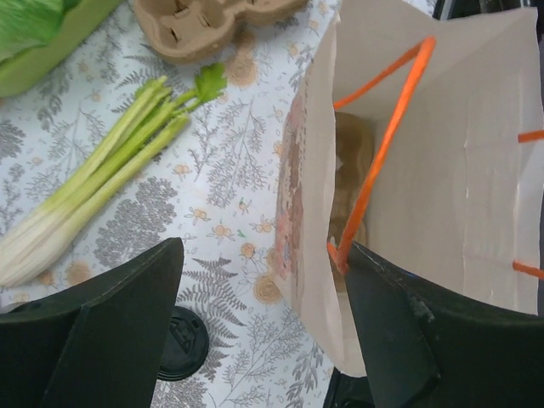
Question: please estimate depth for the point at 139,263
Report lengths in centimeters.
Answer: 11.0 cm.

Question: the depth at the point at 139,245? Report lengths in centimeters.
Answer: 41.9 cm.

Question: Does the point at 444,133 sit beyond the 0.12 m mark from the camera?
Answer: Yes.

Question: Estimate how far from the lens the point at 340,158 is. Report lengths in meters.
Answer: 0.430 m.

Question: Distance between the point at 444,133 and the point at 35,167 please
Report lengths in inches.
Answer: 18.0 in.

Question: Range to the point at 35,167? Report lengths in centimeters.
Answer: 41.1 cm.

